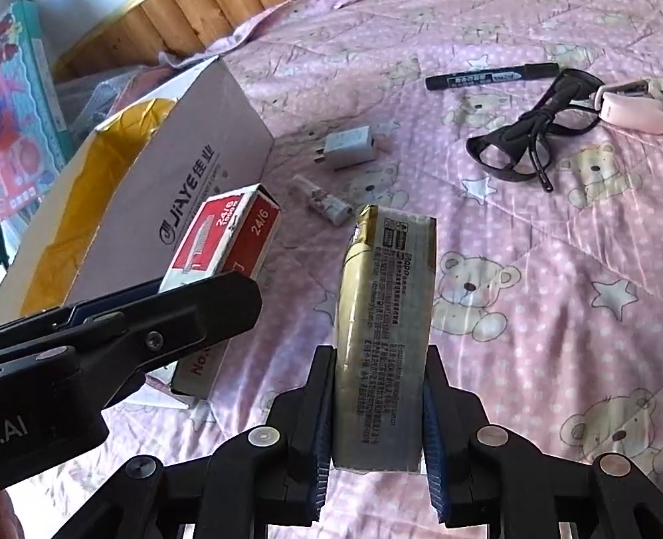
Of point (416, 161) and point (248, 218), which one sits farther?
point (416, 161)

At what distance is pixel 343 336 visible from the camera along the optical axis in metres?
0.10

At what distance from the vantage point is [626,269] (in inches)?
7.62

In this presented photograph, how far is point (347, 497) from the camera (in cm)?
19.5

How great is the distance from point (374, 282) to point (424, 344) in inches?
0.85

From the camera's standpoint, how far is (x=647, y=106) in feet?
0.72

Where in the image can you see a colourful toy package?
(12, 103)

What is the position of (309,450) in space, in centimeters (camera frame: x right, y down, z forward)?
(-0.5, 3.7, 7.8)

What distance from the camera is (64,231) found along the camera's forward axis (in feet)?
1.33

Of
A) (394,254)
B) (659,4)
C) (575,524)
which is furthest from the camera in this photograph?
(659,4)

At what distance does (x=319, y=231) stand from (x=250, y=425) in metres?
0.16

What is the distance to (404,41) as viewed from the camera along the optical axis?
0.47 metres

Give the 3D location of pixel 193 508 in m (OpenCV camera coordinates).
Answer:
(-0.029, 0.048, 0.069)

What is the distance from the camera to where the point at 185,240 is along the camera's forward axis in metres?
0.15

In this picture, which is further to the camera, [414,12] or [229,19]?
[229,19]

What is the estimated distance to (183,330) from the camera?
10.2 centimetres

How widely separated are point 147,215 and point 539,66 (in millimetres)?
360

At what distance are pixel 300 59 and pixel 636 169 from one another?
0.49m
